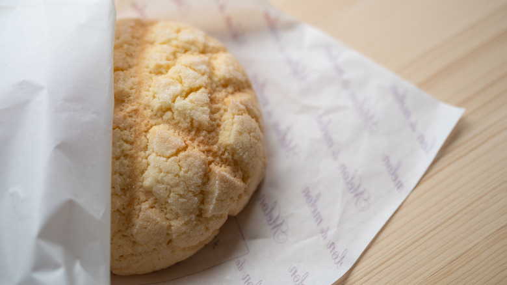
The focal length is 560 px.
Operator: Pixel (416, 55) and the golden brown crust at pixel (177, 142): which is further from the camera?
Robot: pixel (416, 55)
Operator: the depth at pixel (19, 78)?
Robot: 0.214 meters
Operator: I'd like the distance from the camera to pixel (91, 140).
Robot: 0.212 meters
